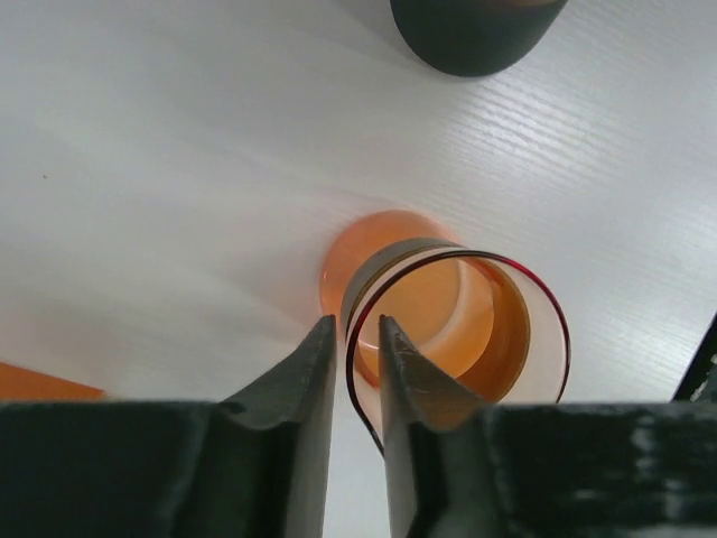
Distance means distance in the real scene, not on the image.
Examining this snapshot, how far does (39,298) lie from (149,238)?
72 millimetres

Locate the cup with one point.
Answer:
(471,315)

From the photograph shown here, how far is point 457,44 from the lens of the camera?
0.220m

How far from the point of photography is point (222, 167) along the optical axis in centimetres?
24.4

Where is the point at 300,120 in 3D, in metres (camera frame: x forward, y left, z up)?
(0.243, 0.034, 0.085)

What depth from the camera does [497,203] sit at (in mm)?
260

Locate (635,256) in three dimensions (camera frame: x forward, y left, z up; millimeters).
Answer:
(273, -172, 10)

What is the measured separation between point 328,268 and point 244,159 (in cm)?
7.7

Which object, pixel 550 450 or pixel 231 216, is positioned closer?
pixel 550 450

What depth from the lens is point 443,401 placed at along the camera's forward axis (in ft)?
0.255

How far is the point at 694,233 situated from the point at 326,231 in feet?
0.758

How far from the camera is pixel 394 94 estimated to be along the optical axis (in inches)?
9.65

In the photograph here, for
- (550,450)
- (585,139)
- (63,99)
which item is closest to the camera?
(550,450)

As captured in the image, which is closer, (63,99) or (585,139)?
(63,99)

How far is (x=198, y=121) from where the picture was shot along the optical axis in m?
0.239

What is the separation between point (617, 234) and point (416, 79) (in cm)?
15.6

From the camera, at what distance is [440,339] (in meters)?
0.253

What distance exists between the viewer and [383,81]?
243 mm
